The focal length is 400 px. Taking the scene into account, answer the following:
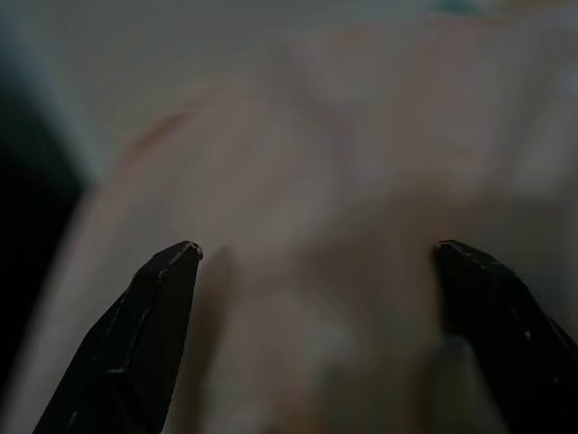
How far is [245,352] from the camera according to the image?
0.341 ft

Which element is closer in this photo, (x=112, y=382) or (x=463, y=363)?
(x=112, y=382)

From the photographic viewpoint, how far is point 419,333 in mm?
97

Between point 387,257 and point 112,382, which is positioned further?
point 387,257

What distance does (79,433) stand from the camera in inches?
2.41

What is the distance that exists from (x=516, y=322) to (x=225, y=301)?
0.234 feet

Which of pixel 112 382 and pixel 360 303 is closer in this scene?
pixel 112 382

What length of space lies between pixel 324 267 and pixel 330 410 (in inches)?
1.46

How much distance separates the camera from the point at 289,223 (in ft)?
0.394

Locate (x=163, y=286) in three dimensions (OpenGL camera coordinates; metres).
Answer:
(-0.027, -0.015, -0.086)

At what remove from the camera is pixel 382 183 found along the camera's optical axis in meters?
0.121

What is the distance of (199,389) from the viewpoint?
101 millimetres

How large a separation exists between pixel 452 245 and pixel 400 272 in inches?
0.66

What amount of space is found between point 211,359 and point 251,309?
0.053 ft

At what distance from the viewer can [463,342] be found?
0.316 feet

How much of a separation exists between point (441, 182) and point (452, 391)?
0.058 metres

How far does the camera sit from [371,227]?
116 mm

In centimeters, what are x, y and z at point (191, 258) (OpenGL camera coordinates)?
(-2.5, -1.1, -10.2)

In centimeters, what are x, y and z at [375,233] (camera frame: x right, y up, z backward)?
(2.5, -0.5, -11.5)

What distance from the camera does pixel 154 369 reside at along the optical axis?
0.260ft

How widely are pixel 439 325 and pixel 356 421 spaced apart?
30mm
